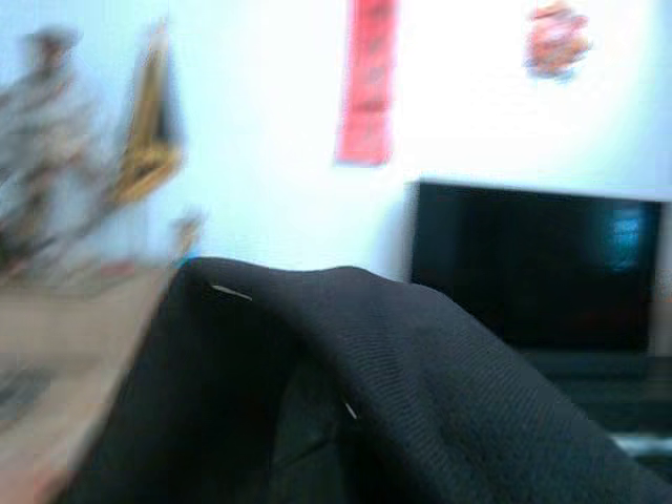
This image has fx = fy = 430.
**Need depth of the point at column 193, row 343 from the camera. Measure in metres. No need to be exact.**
0.09 m.

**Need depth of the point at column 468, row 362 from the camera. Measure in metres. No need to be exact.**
0.07 m.

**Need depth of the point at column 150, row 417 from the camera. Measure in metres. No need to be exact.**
0.09 m.

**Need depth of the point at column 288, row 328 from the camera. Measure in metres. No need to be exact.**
0.08 m.

